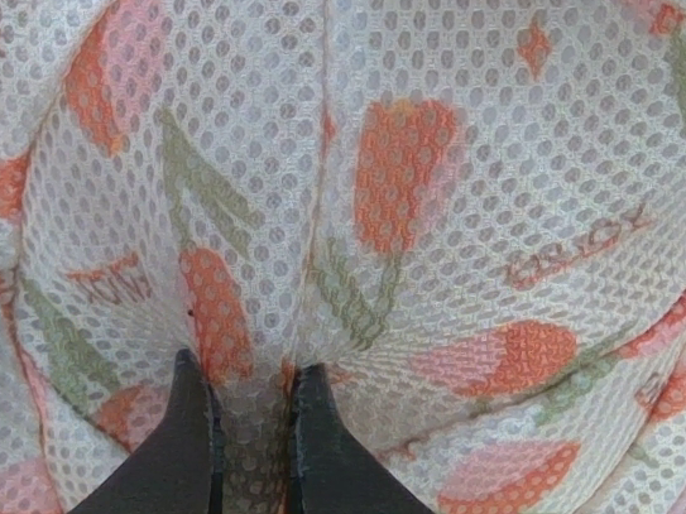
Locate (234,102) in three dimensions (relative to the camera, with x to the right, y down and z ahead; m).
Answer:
(-0.016, -0.022, 0.119)

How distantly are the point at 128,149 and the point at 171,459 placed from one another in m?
0.052

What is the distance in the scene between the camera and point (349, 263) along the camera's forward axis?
0.412 ft

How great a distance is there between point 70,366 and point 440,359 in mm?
65

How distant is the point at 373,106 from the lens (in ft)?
0.392

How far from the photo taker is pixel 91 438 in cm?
14.2

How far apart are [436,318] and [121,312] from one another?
53 mm

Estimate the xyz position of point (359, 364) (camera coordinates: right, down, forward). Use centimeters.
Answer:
(0.2, 1.8, 13.6)

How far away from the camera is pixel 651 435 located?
6.38 inches

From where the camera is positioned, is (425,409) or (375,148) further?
(425,409)

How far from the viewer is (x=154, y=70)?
120mm

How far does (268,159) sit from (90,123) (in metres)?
0.030

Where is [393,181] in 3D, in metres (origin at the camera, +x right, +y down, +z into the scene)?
(0.007, -0.011, 0.123)

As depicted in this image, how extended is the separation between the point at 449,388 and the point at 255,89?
0.202ft

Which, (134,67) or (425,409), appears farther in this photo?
(425,409)

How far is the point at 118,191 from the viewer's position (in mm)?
126

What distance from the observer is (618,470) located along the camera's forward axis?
162 millimetres

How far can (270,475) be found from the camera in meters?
0.091

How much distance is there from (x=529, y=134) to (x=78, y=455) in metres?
0.094

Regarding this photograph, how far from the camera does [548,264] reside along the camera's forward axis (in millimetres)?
135
